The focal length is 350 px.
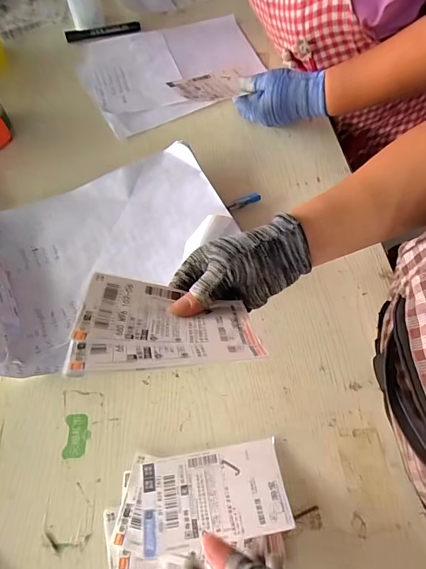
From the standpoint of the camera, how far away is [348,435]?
35.7cm

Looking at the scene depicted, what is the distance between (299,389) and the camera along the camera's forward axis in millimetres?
375

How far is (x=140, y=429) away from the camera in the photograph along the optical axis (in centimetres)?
35.0

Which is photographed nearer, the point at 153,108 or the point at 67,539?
the point at 67,539

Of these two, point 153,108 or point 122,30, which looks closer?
point 153,108

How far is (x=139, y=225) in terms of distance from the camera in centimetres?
45.1

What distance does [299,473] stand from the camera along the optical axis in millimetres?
337

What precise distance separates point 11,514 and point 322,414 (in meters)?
0.30

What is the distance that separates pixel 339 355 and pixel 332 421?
72 mm

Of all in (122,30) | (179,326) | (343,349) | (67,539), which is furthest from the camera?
(122,30)

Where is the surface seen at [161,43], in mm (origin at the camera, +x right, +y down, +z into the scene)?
(-89, -415, 607)

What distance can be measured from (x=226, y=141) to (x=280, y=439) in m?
0.41

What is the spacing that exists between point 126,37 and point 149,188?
0.32 metres

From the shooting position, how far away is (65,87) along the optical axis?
1.853ft

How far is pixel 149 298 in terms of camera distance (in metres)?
0.29

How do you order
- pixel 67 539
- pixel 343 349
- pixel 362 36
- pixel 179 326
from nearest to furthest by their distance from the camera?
pixel 179 326 < pixel 67 539 < pixel 343 349 < pixel 362 36

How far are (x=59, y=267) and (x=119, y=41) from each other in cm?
42.9

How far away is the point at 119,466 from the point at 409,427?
25.5cm

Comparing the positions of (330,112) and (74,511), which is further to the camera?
(330,112)

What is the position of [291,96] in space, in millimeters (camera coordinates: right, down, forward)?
(106, -255, 479)

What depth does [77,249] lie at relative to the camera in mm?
434

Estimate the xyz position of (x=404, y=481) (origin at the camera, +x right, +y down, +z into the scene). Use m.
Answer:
(0.184, 0.189, 0.339)

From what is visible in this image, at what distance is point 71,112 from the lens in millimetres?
531
